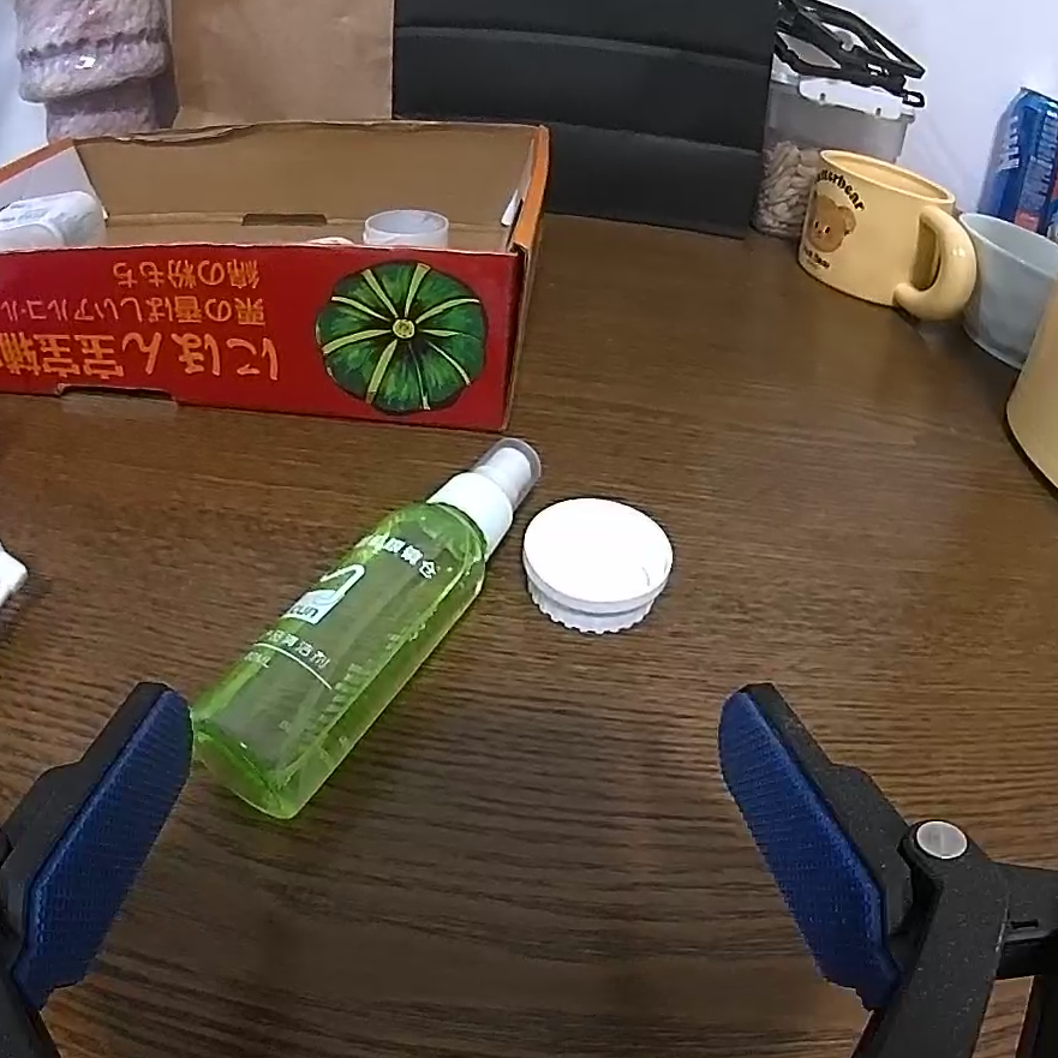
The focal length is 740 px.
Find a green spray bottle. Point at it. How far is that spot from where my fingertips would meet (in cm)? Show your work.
Where the fingertips would meet: at (462, 687), depth ≈ 12.9 cm
Green spray bottle: at (310, 686), depth ≈ 14.4 cm
Forward = object depth - fingertip depth = 14.4 - 12.9 = 1.5 cm
Right of the fingertips ≈ -3.1 cm
Down from the fingertips ≈ 0.4 cm
Straight-line distance = √(forward² + right² + down²) = √(1.5² + (-3.1)² + 0.4²) = 3.5 cm
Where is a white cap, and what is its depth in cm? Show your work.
Position in the image: (597, 561)
Edge pixels: (524, 565), (671, 565)
Size in pixels = 671 - 524 = 147 px
Physical size ≈ 4.0 cm
Distance = focal length · physical size / size in pixels = 740 · 4.0 / 147 = 20.1 cm
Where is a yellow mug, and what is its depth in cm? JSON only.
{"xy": [884, 235], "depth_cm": 36.3}
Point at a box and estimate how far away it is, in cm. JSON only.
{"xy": [216, 296], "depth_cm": 24.0}
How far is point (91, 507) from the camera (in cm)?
22.7
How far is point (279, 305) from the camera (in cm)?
24.0
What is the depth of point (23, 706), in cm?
16.5
